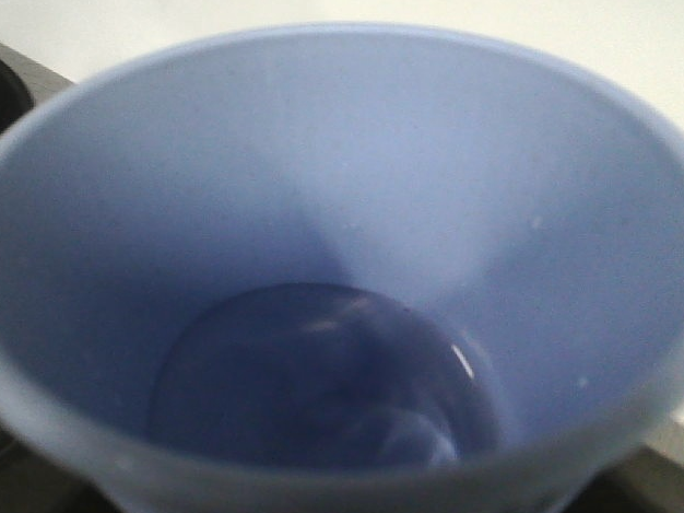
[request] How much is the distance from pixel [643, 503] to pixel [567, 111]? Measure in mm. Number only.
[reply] 79
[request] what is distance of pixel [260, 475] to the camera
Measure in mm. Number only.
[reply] 59
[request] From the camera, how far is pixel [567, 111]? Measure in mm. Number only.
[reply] 114
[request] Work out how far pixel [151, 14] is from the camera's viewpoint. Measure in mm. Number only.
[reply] 429
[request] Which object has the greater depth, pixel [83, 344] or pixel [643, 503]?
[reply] pixel [83, 344]
